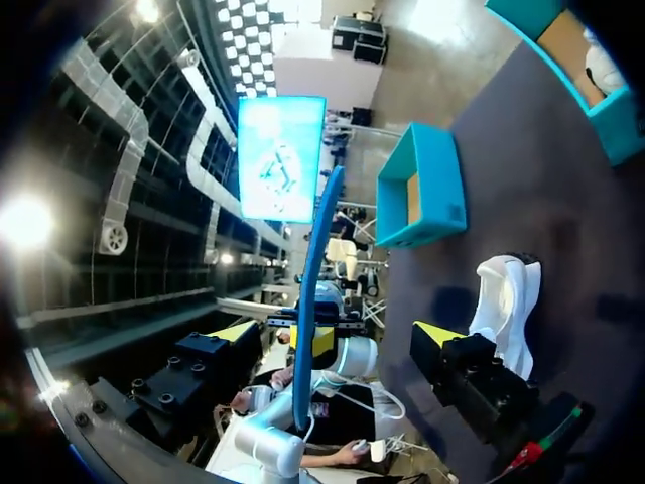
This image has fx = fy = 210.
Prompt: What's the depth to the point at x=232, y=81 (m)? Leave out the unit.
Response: 4.29

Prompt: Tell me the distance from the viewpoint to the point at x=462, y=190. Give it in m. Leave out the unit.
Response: 0.47

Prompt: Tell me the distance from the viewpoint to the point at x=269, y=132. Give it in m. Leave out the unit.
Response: 1.34

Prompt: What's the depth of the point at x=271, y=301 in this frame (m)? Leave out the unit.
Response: 6.83

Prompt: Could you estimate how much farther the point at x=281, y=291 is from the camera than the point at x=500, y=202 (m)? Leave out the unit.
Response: 6.48

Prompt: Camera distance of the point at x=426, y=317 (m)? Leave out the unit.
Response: 0.62

